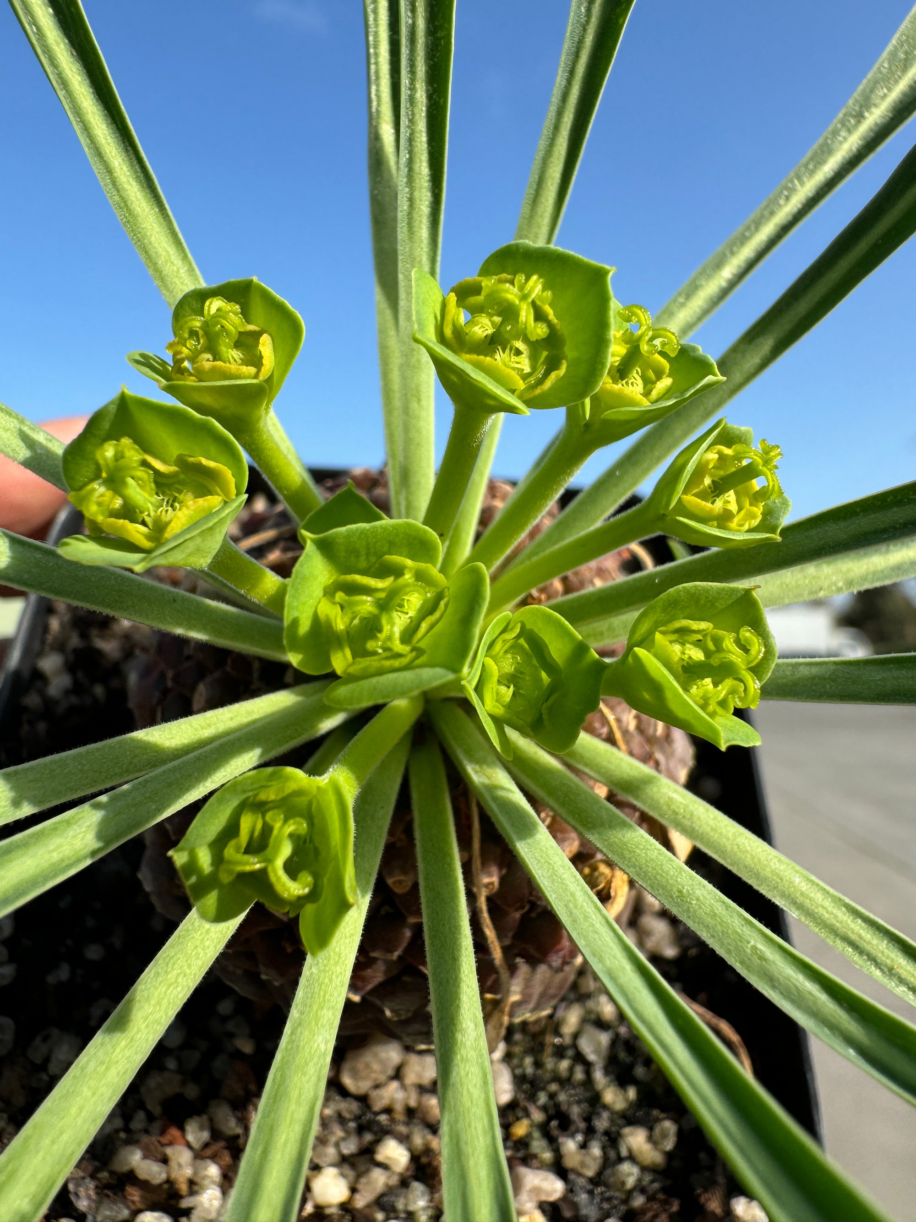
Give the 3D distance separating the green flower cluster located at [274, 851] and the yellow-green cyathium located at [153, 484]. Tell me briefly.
approx 3.3 cm

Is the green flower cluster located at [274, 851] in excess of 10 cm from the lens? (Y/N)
N

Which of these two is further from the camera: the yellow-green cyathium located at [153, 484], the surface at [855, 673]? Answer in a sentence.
The farther one is the surface at [855, 673].

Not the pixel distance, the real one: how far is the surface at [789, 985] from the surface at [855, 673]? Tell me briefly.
Around 3.7 cm.

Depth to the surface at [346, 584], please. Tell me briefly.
Estimated at 9.0 cm.

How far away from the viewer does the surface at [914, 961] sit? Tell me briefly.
10.3 cm.

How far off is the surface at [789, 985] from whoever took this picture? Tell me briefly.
Close to 9.6 cm.

